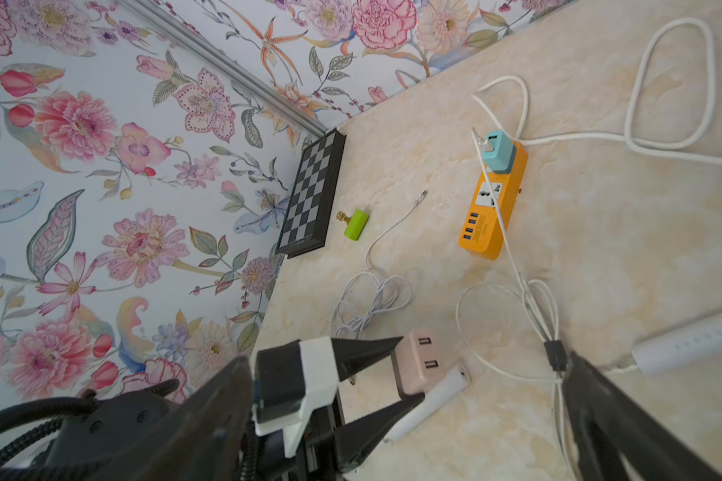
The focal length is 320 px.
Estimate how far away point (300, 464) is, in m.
0.23
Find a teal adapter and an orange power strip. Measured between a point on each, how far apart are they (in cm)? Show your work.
Teal adapter: at (501, 158), depth ≈ 42.5 cm
Orange power strip: at (482, 235), depth ≈ 42.4 cm
Offset in the image plane ≈ 10.0 cm
Depth offset = 42.5 − 42.4 = 0.1 cm
Total distance = √(offset in the image plane² + depth offset²) = √(10.0² + 0.1²) = 10.0 cm
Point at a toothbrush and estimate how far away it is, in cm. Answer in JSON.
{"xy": [659, 357], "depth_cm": 28.0}
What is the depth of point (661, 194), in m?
0.34
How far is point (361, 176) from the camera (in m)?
0.74
